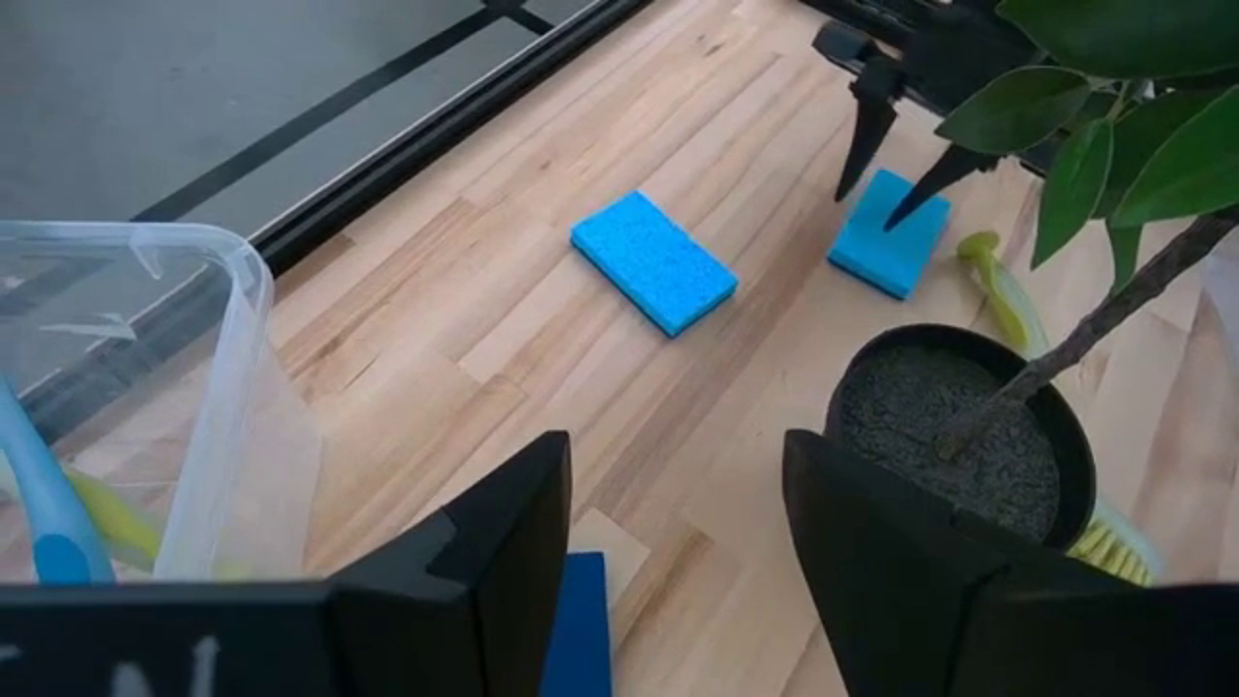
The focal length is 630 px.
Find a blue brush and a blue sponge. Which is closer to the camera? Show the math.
Blue brush: at (70, 558), depth ≈ 23.8 cm
Blue sponge: at (639, 248), depth ≈ 42.6 cm
Depths: 23.8 < 42.6
Closer to the camera: blue brush
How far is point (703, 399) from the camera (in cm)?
39.0
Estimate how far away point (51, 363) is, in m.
0.280
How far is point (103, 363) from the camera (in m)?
0.284
